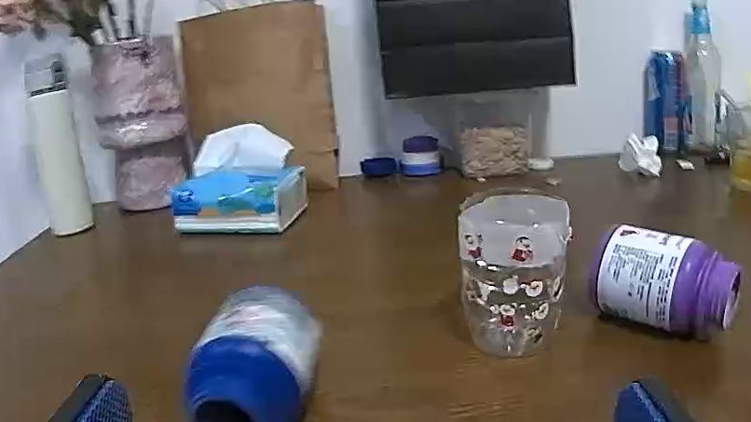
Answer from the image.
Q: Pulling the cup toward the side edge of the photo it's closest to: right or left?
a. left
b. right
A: b
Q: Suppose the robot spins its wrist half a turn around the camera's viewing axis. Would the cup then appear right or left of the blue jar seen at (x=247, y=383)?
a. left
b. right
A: a
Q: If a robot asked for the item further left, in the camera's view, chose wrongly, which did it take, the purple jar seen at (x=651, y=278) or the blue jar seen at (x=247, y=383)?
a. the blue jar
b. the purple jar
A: b
